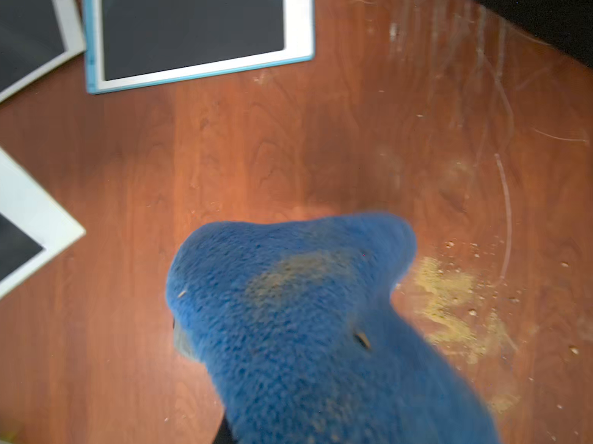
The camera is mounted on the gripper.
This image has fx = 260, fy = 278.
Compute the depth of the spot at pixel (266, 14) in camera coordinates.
27.2 cm
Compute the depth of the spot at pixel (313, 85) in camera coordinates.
27.2 cm
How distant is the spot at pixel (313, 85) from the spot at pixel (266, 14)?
8.9 cm
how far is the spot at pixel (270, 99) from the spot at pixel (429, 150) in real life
17.0 cm
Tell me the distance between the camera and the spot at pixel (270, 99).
27.8 cm
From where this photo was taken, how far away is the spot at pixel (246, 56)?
27.6 cm
